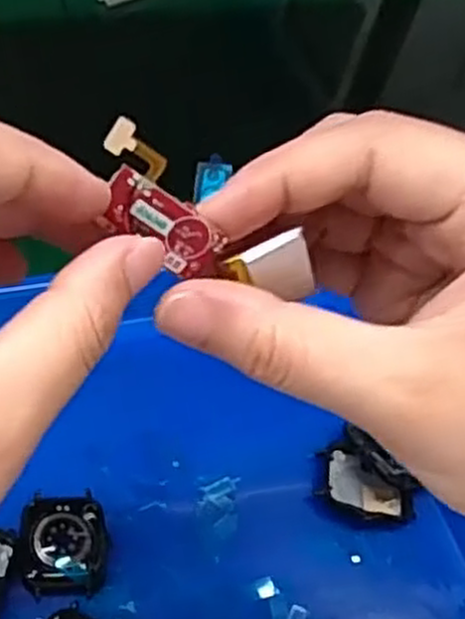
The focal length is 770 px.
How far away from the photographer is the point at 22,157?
0.465ft

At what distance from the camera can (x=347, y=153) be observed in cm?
17.3

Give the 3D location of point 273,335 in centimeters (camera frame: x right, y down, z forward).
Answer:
(0.8, 0.6, 16.9)

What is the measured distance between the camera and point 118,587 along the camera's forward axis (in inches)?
12.73

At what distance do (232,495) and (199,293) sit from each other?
213 mm

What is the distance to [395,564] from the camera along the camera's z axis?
35.4 centimetres

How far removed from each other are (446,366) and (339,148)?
0.052 meters

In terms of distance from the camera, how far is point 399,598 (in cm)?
34.6

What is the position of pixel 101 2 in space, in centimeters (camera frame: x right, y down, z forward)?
(-10.8, -24.3, 64.7)

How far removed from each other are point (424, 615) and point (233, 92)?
7.337 feet

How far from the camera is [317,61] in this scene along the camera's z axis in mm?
2260

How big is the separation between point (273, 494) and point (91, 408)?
9.5 cm

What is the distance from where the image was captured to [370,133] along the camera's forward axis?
0.566ft

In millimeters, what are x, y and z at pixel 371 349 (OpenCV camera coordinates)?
(29, 10, 173)

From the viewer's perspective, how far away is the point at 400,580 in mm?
350

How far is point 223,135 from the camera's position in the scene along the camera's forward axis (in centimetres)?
254.5
